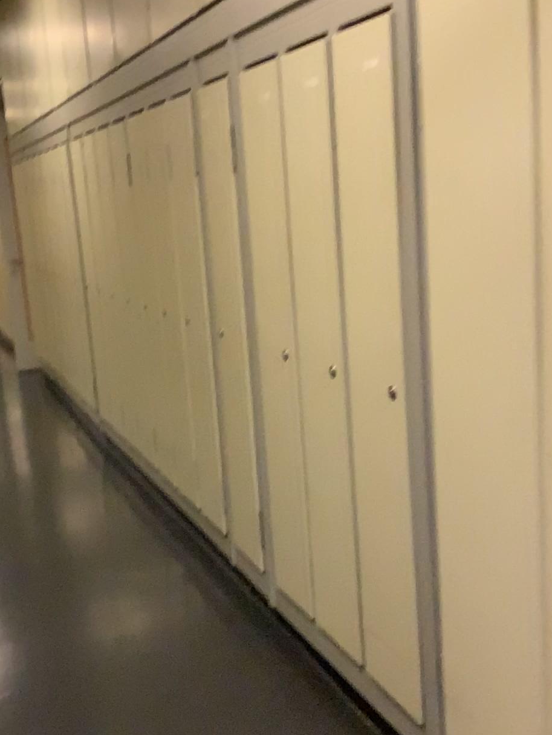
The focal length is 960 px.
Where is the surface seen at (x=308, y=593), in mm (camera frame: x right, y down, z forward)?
(96, 675, 2879)

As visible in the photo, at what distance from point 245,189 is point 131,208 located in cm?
154

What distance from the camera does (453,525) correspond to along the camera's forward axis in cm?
203

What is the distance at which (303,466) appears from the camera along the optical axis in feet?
9.05

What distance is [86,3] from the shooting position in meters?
4.58

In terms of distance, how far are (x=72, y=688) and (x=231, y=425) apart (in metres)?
1.02

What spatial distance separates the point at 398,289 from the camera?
2063 millimetres

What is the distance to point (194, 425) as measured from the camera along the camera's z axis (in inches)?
147

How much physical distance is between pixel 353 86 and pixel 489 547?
1.04m

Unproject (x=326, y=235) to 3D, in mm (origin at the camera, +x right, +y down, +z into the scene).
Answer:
(124, -328, 2399)

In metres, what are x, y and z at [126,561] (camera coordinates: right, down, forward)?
(-0.59, 0.76, 3.74)

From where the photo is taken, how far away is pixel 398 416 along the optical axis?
2.16 m

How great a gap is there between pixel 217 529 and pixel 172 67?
1723mm

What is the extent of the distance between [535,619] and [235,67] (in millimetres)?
1857

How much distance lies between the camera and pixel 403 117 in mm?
1958

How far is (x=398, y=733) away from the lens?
2409 mm

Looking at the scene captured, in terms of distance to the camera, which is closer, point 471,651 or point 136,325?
point 471,651

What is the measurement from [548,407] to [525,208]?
336 millimetres

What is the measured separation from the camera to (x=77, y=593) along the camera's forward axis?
11.3 ft
